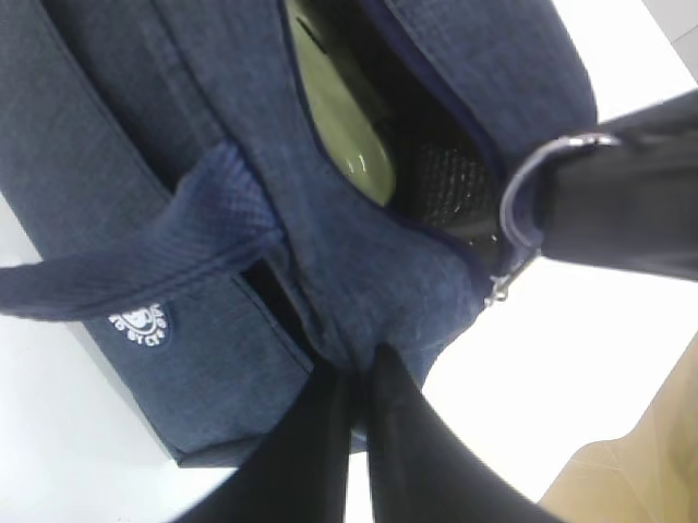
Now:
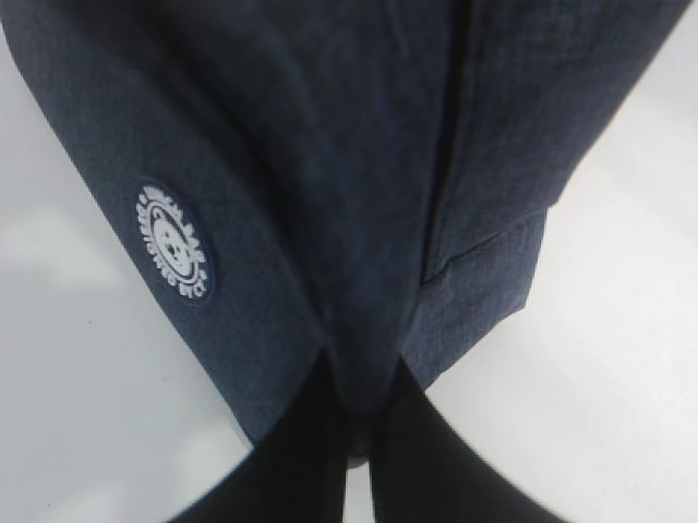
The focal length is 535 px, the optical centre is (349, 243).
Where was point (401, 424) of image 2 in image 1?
on the gripper
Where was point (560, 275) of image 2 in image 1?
hidden
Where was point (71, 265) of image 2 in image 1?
out of view
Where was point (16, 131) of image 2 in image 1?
out of view
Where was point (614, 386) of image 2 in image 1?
hidden
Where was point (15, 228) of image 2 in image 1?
out of view
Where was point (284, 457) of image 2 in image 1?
on the gripper
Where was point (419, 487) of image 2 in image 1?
on the gripper
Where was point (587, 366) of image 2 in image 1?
hidden
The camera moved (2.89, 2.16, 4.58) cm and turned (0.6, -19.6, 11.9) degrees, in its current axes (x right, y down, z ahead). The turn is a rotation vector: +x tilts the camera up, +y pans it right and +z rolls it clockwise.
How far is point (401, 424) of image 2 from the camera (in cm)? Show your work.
Match in image 1: it moves with the camera, so can't triangulate
Depth ≈ 8.4 cm
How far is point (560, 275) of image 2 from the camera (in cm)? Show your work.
Match in image 1: hidden, so can't triangulate
Depth ≈ 25.5 cm
